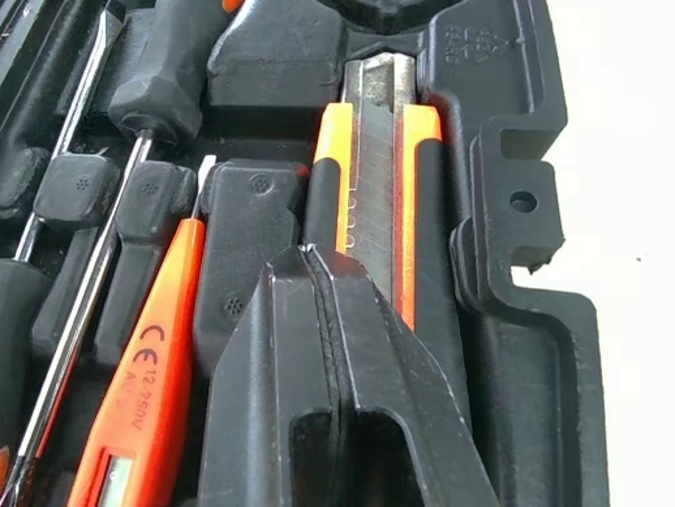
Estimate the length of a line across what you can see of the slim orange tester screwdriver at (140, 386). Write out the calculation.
True size ≈ 1.6 cm
Edge pixels: (112, 378), (189, 402)
Size in pixels = √((189 − 112)² + (402 − 378)²) = 81 px
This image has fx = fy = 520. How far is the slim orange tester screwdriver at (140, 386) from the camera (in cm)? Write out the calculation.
Depth = focal length × true size ÷ size in pixels = 520 × 1.6 ÷ 81 = 10.3 cm
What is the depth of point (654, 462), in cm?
9.9
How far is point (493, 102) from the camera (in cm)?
11.5
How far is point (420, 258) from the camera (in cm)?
10.5
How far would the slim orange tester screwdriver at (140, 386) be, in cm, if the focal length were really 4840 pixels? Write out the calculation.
Depth = focal length × true size ÷ size in pixels = 4840 × 1.6 ÷ 81 = 95.6 cm
